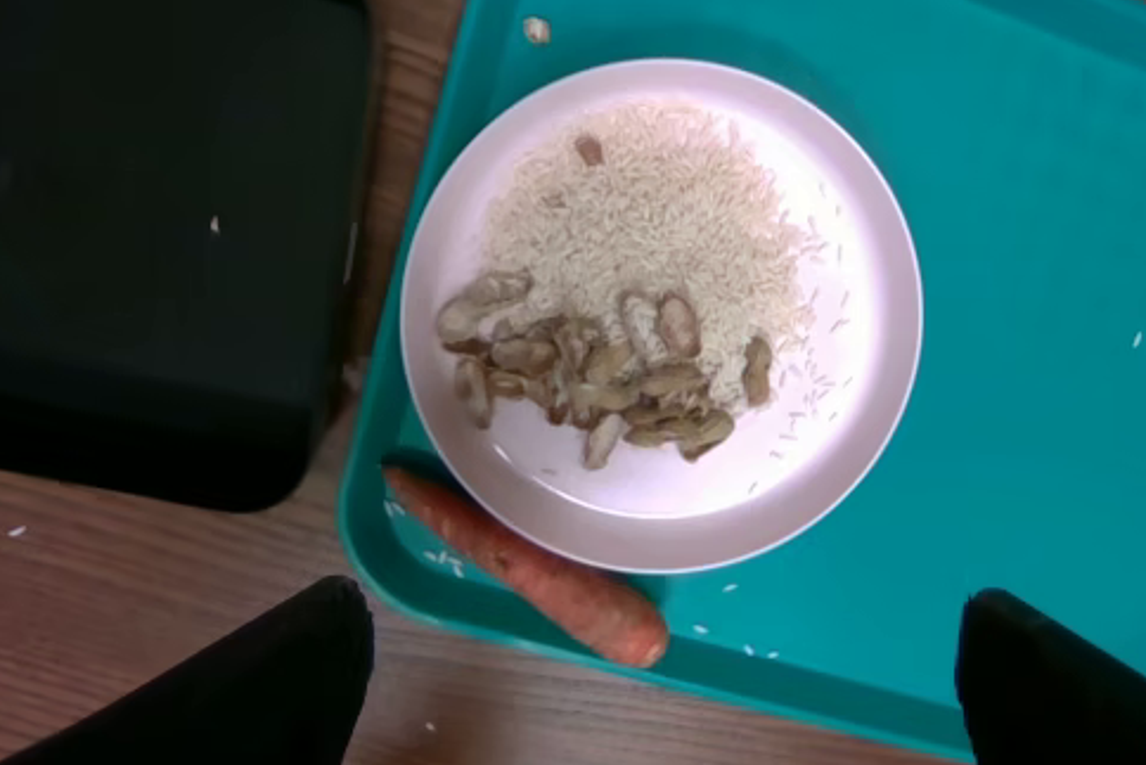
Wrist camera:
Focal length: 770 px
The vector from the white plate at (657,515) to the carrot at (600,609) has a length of 42 millimetres.
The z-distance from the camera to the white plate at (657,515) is 308 millimetres.
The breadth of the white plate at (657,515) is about 187 millimetres.
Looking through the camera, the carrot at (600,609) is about 292 millimetres away.
